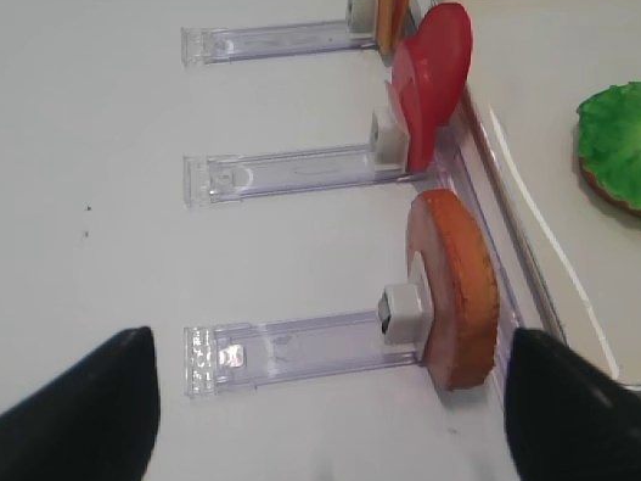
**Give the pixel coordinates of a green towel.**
There isn't a green towel in this view.

